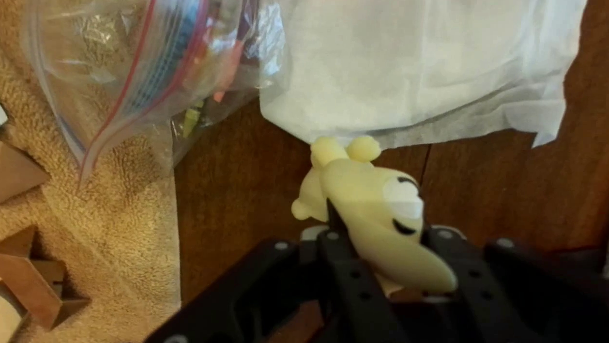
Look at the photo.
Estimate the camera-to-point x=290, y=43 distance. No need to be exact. 201 millimetres.
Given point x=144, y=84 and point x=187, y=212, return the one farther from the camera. Point x=187, y=212.
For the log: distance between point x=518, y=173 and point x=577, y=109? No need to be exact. 52 millimetres.
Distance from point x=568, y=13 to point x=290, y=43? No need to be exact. 154 millimetres.
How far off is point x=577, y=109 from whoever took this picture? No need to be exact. 226 millimetres.
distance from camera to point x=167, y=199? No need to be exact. 220 millimetres.
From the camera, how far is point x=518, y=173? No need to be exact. 237 millimetres.
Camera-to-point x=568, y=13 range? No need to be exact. 196 millimetres.
